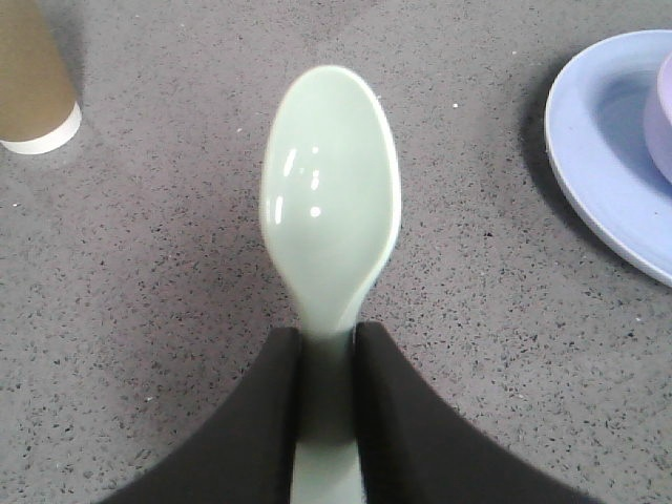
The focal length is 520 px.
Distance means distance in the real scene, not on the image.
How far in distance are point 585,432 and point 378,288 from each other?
130mm

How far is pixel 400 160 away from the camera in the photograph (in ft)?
1.180

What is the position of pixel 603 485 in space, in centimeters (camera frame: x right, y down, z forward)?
(14.0, 12.5, 25.8)

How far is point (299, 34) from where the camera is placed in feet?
1.404

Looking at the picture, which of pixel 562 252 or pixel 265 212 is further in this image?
pixel 562 252

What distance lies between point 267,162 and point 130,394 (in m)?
0.203

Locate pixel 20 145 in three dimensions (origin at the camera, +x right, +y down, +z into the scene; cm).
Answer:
(-20.4, -5.9, 35.9)

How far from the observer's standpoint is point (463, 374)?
28.4 centimetres

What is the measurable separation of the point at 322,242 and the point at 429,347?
0.191 metres

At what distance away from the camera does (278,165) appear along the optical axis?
128 millimetres

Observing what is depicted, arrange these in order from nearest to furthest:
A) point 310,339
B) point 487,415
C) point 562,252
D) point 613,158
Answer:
1. point 310,339
2. point 487,415
3. point 562,252
4. point 613,158

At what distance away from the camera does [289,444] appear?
0.291ft

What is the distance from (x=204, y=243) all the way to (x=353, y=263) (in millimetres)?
223

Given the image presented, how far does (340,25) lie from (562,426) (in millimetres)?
335

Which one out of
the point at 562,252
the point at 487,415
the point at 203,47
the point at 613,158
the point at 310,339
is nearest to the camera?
the point at 310,339

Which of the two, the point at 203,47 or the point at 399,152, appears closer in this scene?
the point at 399,152

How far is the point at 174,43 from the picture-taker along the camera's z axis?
1.390 ft

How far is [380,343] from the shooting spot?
0.344 ft

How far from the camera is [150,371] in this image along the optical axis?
11.30 inches

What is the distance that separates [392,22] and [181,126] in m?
0.196

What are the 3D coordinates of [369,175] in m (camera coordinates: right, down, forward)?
(0.012, -0.013, 0.125)

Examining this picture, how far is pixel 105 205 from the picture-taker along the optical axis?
34.4cm
